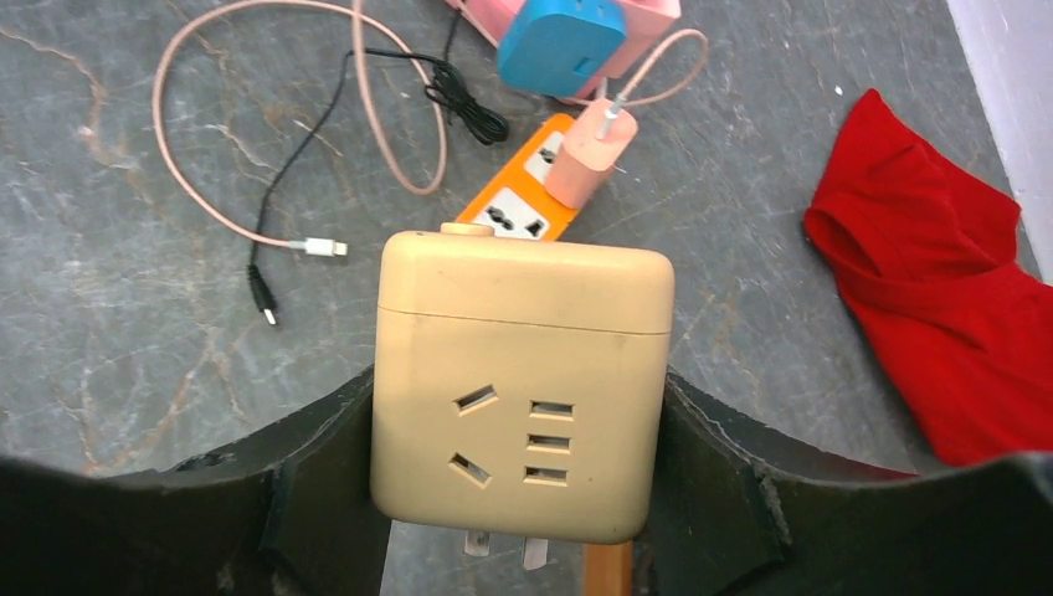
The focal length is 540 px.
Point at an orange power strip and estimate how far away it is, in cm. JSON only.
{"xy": [513, 205], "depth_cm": 29.8}
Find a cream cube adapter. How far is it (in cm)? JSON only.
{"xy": [524, 323], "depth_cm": 9.6}
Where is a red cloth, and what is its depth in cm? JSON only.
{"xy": [908, 224], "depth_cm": 34.9}
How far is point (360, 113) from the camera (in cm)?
32.1
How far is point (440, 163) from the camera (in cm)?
32.5
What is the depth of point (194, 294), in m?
0.277
